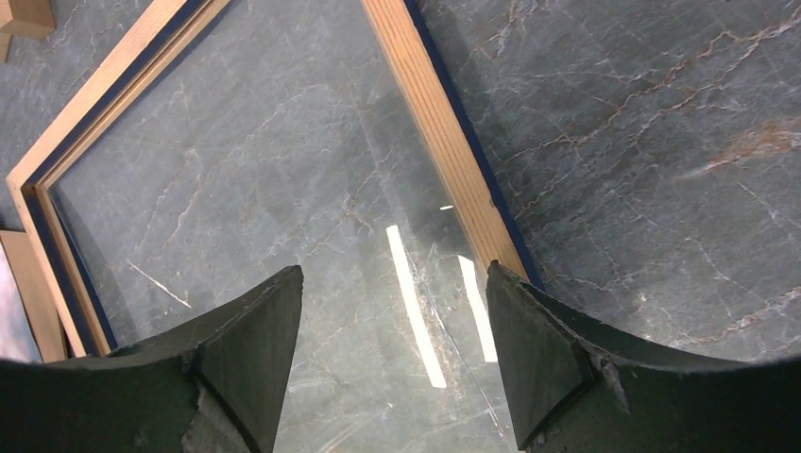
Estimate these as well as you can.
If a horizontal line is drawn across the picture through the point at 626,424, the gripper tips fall above it.
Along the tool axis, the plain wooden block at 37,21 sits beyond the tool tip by 20.3 cm.
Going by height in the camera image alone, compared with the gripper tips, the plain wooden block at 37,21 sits higher.
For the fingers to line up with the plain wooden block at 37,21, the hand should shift 24.5 cm left.
